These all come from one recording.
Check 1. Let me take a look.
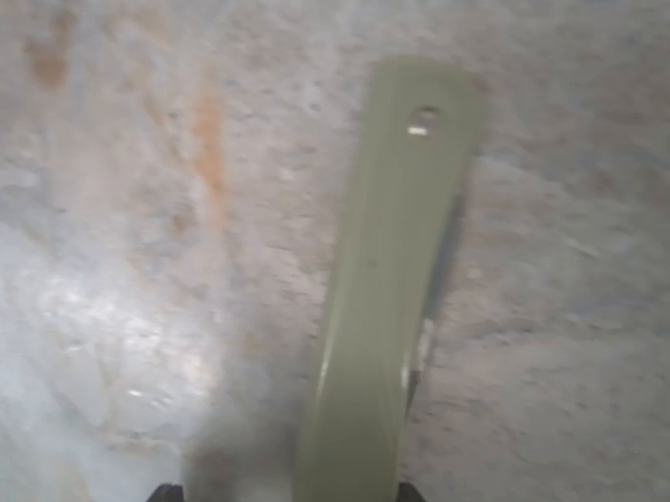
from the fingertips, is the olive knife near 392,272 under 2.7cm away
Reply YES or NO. NO
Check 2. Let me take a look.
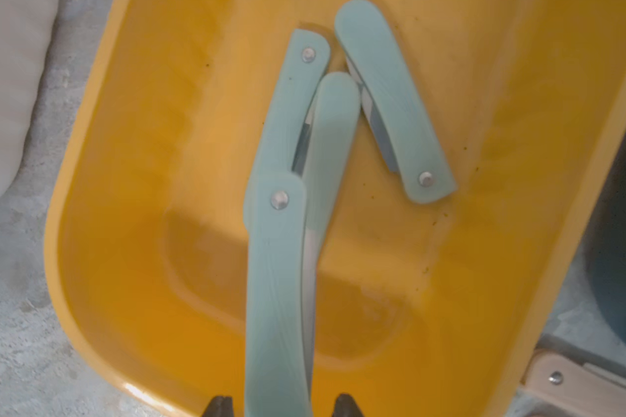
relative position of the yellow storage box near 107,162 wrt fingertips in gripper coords Go 7cm left, 5cm up and 7cm forward.
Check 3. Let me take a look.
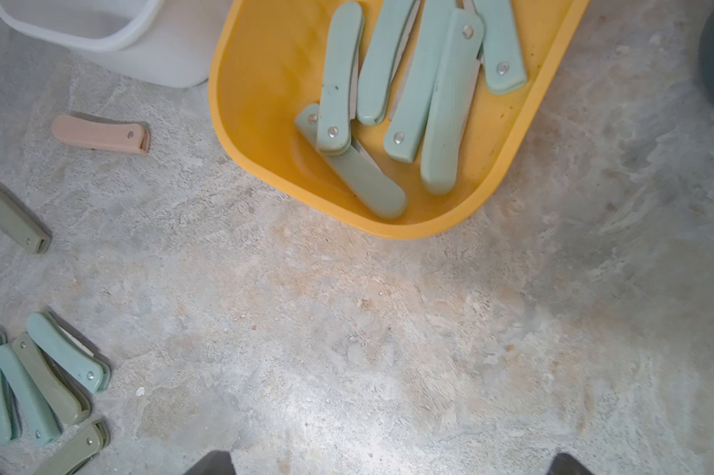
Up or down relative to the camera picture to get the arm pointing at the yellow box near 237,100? Camera frame says up.
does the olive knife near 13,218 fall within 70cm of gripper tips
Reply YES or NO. YES
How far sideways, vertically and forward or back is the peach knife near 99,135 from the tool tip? Move the gripper 25cm left, 7cm up and 24cm forward.
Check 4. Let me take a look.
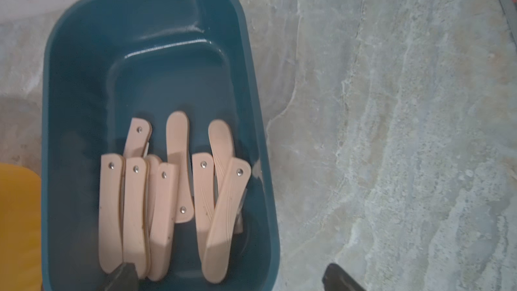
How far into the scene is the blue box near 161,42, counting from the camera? I'd say 23cm.
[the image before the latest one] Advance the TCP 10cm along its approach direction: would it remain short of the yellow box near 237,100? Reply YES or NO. YES
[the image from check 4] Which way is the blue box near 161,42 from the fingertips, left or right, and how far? That's 7cm left.
